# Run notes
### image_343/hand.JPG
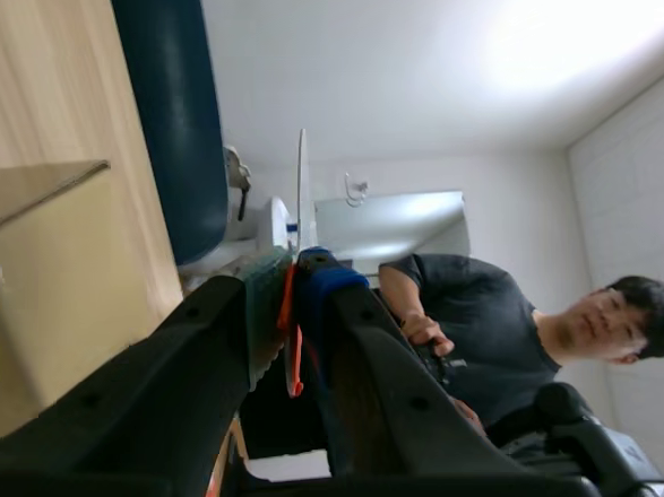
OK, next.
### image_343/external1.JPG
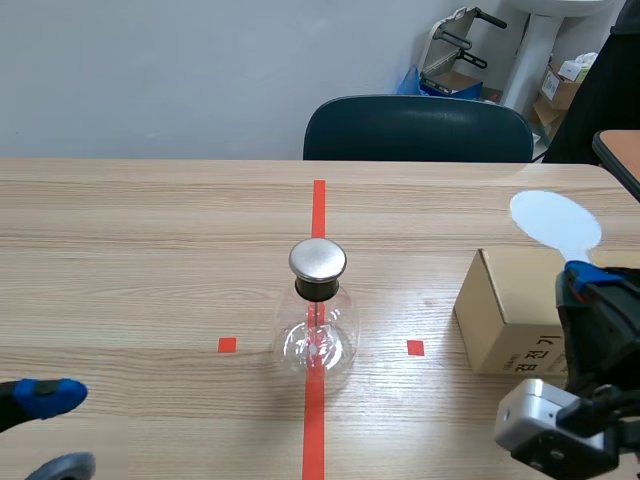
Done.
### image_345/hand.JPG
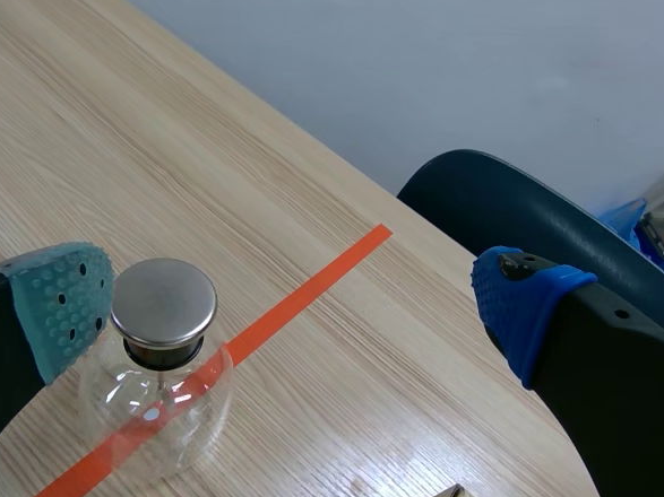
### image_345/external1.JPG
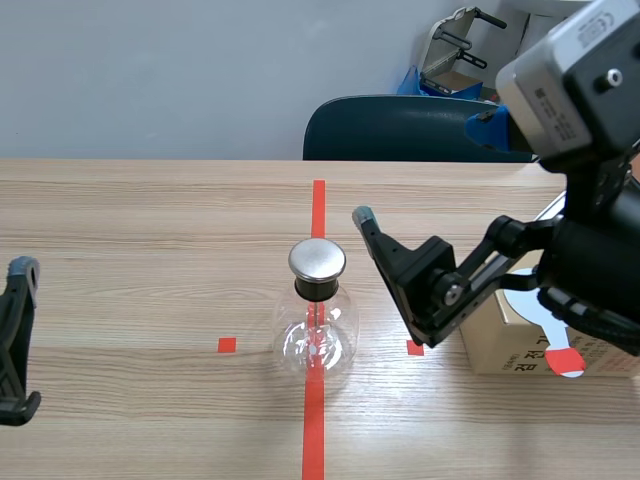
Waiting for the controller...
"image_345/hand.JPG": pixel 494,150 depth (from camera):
1.27 m
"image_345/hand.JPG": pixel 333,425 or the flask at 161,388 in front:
the flask at 161,388
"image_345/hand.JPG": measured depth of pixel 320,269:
0.46 m
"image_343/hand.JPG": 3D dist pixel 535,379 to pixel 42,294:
1.13 m
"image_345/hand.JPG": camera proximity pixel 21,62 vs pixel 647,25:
pixel 21,62
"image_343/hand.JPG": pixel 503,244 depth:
2.73 m
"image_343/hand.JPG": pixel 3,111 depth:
0.28 m
